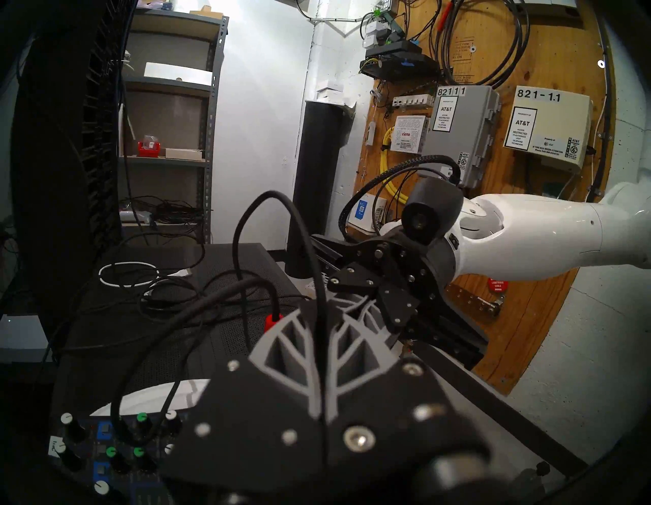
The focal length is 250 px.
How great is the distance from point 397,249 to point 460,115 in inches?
36.53

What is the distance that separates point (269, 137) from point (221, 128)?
13.11 inches

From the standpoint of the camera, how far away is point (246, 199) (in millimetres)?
1765

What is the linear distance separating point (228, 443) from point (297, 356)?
1.47 inches

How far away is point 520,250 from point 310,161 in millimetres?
1563

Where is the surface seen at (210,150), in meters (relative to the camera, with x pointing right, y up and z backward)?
(-0.619, 0.549, -1.283)

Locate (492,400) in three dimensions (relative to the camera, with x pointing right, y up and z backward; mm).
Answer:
(730, -646, -928)

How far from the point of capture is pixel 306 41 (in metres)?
1.541

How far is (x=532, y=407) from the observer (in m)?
0.794

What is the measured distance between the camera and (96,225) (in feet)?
1.372

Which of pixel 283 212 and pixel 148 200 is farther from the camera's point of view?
pixel 283 212

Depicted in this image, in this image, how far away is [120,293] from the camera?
0.323 meters

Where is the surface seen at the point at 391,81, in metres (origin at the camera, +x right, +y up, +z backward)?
(0.365, 0.912, -1.237)

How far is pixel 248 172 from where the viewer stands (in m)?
1.699

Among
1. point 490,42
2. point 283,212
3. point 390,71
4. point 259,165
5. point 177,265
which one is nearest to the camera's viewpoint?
point 177,265

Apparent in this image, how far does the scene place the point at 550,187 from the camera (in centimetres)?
72.1

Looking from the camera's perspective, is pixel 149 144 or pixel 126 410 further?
pixel 149 144

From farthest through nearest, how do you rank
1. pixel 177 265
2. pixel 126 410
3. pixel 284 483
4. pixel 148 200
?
pixel 148 200, pixel 177 265, pixel 126 410, pixel 284 483

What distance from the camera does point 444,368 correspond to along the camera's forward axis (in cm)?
112.7

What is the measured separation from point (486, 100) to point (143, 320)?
3.628ft

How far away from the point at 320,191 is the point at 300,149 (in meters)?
0.327

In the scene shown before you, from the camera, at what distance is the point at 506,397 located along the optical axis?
88.5 centimetres

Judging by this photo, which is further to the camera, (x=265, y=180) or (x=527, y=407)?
(x=265, y=180)
